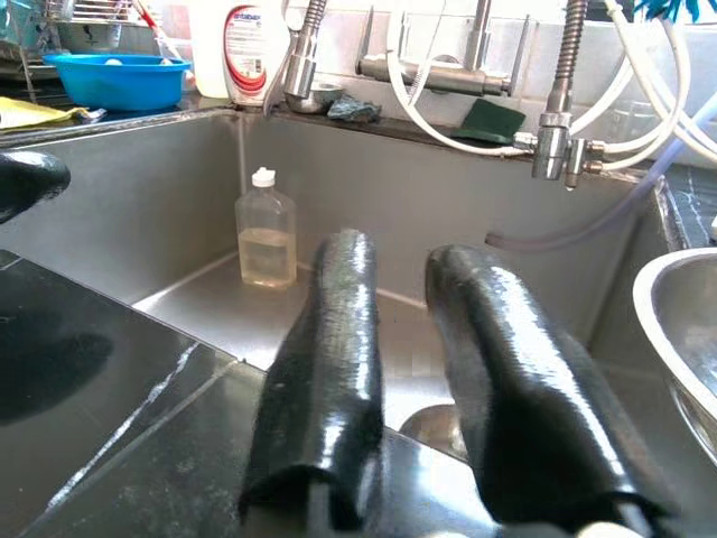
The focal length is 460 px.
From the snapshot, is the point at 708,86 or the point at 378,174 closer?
the point at 708,86

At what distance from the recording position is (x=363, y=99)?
0.593 m

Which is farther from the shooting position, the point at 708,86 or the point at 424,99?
the point at 424,99

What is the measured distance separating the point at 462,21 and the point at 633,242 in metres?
0.305

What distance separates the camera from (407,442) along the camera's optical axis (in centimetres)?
12.8

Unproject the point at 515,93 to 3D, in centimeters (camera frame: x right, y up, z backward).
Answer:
(17.6, 18.5, -49.9)

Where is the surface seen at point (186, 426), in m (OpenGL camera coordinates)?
(-0.050, -0.049, -0.131)

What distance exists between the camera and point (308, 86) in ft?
1.290

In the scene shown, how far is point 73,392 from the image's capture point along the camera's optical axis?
14.0cm

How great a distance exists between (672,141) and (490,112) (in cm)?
18.8

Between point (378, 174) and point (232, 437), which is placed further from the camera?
point (378, 174)

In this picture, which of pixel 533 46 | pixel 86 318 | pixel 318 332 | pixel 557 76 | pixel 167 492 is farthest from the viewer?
pixel 533 46

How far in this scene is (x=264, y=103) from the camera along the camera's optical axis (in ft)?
2.008

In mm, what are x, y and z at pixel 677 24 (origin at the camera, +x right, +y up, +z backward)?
(231, 170, -323)

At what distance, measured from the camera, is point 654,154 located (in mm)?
434

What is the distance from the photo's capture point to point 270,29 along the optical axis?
1.916ft

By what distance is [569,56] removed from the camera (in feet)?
1.100

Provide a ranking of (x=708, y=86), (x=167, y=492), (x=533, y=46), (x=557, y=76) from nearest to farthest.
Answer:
(x=167, y=492) → (x=557, y=76) → (x=708, y=86) → (x=533, y=46)

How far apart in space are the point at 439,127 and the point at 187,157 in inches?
12.68

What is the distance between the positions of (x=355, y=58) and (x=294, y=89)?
23.9 centimetres

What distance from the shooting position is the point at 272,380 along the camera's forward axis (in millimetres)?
63

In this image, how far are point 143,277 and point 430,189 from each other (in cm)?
37.5
